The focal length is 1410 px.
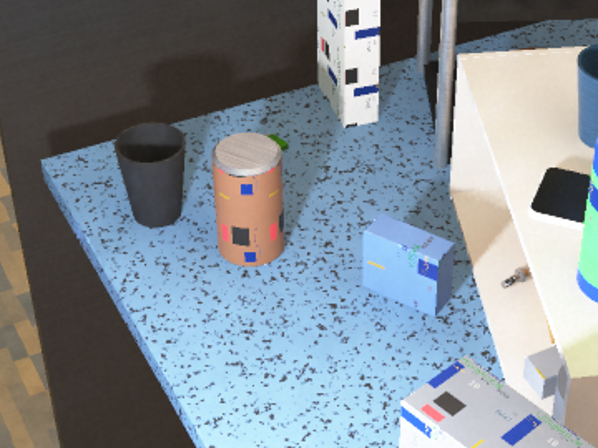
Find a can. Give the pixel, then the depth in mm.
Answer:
(248, 199), 1337 mm

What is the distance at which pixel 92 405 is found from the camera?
1972 mm

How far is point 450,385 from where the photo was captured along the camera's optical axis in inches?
38.03

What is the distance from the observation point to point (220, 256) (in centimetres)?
141.0

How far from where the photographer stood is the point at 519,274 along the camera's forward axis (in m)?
1.352

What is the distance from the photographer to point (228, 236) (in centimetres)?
137.5

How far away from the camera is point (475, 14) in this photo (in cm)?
139.8

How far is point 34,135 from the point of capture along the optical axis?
1.667m

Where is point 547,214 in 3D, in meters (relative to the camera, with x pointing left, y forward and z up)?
(-0.207, 1.164, 0.008)

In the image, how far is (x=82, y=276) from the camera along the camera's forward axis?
5.991 feet
